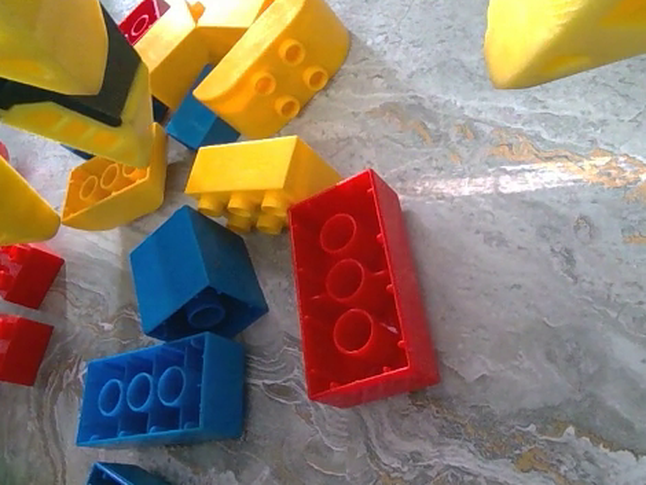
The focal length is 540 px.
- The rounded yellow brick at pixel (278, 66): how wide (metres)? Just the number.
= 0.036
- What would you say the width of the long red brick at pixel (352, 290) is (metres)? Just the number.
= 0.036
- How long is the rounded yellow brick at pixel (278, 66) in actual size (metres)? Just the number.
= 0.059
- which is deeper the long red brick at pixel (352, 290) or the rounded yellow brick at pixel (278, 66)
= rounded yellow brick
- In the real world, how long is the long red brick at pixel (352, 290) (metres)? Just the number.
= 0.066
